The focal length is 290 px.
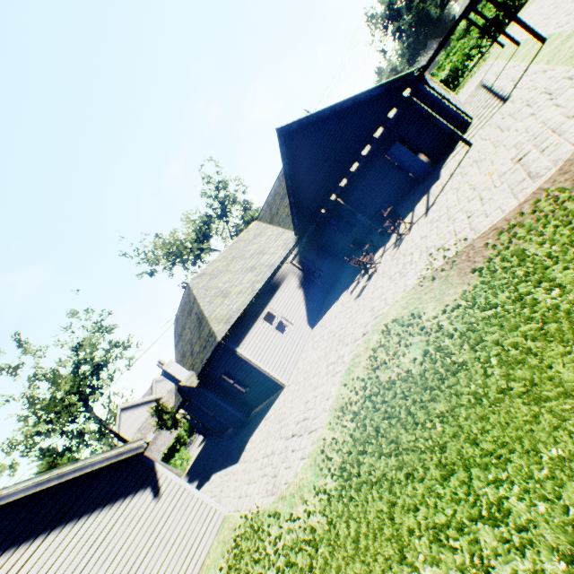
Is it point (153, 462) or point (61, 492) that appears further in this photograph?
point (153, 462)

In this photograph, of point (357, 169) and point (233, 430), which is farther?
point (233, 430)

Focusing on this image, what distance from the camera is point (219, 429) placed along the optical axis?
19.0 m

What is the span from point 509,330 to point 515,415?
120cm

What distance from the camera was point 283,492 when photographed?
258 inches

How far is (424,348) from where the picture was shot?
17.2ft

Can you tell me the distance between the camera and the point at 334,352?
31.7ft

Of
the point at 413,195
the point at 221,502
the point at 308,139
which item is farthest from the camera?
the point at 308,139

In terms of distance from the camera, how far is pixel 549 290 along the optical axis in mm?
3633

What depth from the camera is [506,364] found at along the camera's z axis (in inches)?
137

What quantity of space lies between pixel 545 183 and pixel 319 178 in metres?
12.7

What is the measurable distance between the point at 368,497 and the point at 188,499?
23.4 ft

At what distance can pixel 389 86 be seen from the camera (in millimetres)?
12781

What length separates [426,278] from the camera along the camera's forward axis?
7.04 meters

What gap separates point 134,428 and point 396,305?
2154 inches

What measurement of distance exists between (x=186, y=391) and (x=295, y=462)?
10508 mm

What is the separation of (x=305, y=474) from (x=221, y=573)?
11.1ft

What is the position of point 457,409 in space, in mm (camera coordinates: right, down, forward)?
(2222, 1592, 3732)

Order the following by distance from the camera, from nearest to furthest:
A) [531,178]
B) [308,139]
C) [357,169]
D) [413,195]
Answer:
[531,178] < [357,169] < [413,195] < [308,139]

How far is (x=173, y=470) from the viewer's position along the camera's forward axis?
23.6 m

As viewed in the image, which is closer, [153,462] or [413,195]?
[153,462]

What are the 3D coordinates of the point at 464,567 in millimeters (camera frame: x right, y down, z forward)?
(1609, 2546, 2607)

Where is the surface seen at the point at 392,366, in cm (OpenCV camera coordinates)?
(213, 160, 580)
